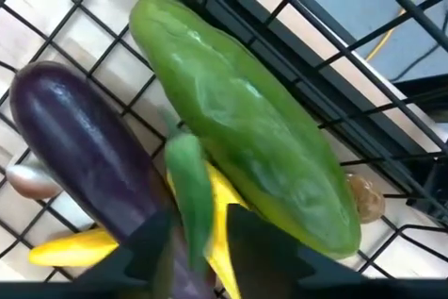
If this picture were rotated 180 degrees, would the purple eggplant seen at [87, 152] end up to the left or right of the slim green pod seen at [189, 202]?
right

If things can only be pushed leftward in the camera's view, which of the slim green pod seen at [189, 202] or the purple eggplant seen at [87, 152] should be pushed to widen the gap between them?
the purple eggplant

A scanner reads this picture one horizontal line at a time, beginning with the bottom line. Which of the slim green pod seen at [189, 202] or the purple eggplant seen at [87, 152] does it reach first?
the slim green pod

